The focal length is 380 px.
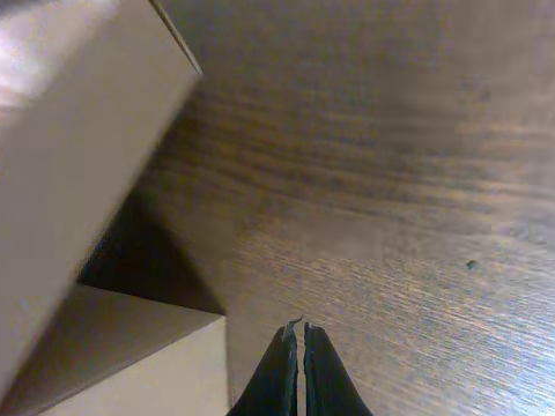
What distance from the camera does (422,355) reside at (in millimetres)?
130

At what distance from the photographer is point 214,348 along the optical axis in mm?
167

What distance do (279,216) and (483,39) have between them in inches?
3.73

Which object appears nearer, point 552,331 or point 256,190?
point 552,331

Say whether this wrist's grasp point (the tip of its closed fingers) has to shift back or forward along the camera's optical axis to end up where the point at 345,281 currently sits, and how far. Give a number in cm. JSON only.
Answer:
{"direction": "forward", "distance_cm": 4.8}

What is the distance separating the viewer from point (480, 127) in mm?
113

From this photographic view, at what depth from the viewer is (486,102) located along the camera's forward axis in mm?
111

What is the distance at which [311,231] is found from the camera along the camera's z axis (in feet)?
0.486

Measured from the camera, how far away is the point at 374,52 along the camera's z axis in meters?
0.128

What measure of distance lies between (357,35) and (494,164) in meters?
0.064

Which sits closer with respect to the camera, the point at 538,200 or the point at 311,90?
the point at 538,200

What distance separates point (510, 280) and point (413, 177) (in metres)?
0.045

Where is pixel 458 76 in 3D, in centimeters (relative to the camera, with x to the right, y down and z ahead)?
(5.8, -4.2, 11.5)

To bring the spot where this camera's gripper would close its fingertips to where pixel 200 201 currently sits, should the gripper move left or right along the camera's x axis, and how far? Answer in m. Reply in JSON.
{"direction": "left", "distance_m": 0.042}

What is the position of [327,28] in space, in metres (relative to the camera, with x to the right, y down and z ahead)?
(0.019, -0.066, 0.136)

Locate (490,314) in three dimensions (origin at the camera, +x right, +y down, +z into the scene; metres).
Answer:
(0.069, 0.035, 0.117)

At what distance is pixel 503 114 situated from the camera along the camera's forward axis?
109mm

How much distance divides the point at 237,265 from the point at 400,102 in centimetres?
9.7

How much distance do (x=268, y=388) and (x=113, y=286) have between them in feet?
0.591

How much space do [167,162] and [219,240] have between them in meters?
0.047

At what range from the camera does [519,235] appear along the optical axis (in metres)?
0.110

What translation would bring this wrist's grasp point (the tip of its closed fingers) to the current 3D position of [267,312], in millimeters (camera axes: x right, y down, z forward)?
(-10, 11, 69)

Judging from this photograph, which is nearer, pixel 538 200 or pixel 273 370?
pixel 273 370

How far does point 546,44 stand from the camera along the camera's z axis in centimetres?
10.2

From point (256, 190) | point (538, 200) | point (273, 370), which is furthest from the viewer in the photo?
point (256, 190)

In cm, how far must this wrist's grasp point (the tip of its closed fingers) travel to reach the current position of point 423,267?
5.6

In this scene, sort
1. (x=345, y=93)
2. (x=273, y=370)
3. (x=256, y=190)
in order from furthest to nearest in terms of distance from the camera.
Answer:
(x=256, y=190)
(x=345, y=93)
(x=273, y=370)
